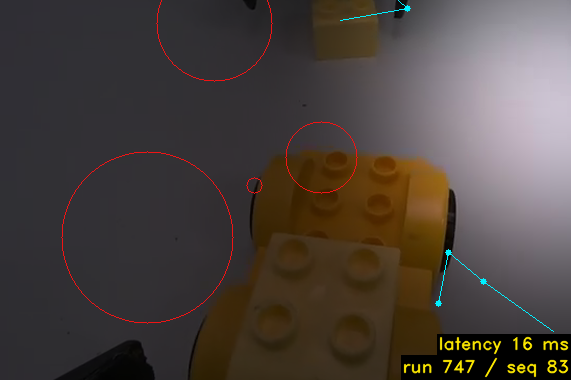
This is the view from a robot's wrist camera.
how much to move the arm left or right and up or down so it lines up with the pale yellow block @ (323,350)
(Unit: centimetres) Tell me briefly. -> I'd say 0.4 centimetres to the left and 1.3 centimetres up.
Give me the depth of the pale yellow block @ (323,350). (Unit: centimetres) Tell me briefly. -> Roughly 8.2 centimetres from the viewpoint.
